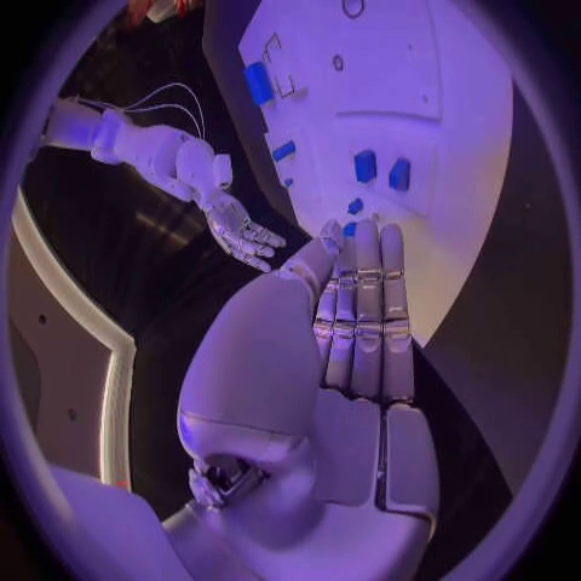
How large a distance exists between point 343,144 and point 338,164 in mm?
25

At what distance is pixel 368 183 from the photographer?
15.1 cm

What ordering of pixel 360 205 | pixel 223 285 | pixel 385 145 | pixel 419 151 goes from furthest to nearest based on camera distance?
1. pixel 223 285
2. pixel 360 205
3. pixel 385 145
4. pixel 419 151

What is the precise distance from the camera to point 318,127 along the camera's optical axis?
164 millimetres

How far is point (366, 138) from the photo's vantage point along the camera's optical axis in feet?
0.400

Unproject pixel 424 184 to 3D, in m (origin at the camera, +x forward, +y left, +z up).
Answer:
(0.098, -0.109, 0.071)

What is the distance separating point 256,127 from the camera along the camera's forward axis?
312mm

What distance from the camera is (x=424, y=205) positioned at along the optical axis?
10.7 centimetres

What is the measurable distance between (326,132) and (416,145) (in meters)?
0.113

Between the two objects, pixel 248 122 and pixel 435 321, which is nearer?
pixel 435 321

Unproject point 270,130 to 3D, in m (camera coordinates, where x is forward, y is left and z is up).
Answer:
(0.263, 0.043, 0.256)

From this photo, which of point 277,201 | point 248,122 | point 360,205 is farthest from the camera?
point 277,201

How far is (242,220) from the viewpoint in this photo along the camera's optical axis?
30.4 centimetres

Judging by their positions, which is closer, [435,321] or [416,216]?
[416,216]

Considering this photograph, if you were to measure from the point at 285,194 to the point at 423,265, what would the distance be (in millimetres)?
336

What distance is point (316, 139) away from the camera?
181mm

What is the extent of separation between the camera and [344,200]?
0.206m

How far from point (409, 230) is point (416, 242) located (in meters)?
0.012

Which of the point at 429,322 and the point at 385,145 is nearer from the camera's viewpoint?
the point at 385,145

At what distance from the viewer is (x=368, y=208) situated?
174 millimetres

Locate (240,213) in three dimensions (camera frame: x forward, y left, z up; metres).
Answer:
(0.299, 0.102, 0.123)

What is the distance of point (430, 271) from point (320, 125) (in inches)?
7.29

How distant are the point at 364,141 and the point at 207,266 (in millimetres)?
977
